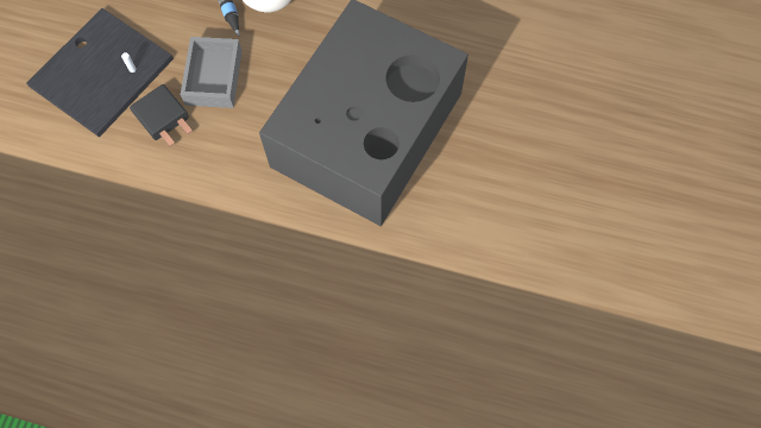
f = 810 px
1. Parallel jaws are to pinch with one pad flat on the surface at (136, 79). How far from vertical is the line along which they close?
1°
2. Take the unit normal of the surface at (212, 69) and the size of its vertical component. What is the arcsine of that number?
90°
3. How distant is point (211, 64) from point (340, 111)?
8 inches
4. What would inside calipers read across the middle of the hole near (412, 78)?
2 inches
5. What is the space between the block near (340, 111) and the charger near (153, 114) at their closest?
4 inches
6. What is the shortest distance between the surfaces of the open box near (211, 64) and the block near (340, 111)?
3 inches
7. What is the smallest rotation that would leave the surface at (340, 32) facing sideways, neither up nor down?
90°
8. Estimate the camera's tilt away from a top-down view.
21°
